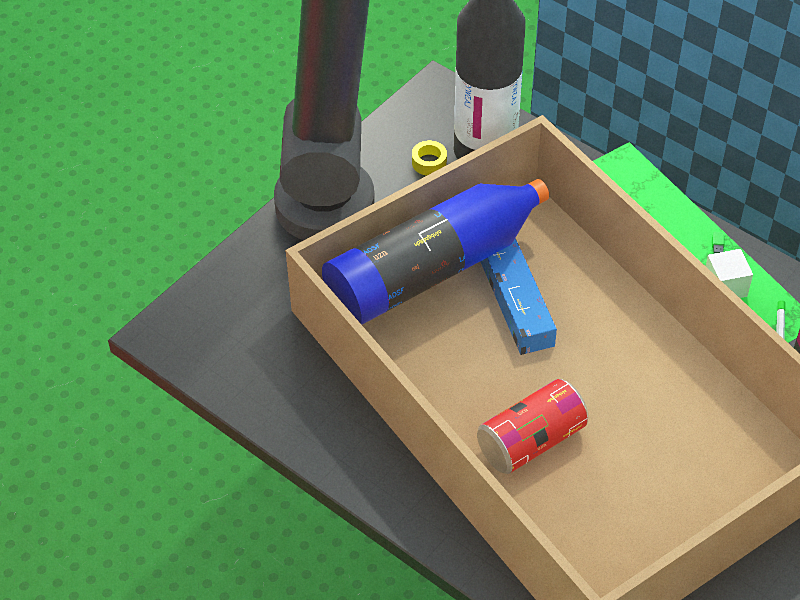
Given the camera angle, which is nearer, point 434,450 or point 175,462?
point 434,450

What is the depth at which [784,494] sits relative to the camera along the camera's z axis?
1758mm

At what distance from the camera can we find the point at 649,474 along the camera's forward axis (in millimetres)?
1885

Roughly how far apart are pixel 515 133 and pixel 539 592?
621mm

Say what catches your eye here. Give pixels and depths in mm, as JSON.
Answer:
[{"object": "bottle", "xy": [430, 247], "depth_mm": 1950}]

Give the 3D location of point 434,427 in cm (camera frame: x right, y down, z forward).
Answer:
(3.9, 14.4, 180.3)

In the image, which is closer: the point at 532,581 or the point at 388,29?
the point at 532,581

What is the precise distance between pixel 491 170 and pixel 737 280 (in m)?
0.347

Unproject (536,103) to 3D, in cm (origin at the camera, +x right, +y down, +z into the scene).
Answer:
(23.2, -33.4, 271.6)

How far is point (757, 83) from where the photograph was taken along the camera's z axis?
7.703ft

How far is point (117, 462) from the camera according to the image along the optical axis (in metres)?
2.781

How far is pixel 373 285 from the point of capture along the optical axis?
191.8cm

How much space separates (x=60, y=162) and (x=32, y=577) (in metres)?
0.947

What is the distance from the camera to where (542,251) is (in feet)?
6.895

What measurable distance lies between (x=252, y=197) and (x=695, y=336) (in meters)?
1.359

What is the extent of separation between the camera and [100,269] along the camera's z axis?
10.020ft

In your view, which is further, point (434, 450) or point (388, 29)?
point (388, 29)

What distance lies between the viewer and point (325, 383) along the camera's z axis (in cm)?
197.5
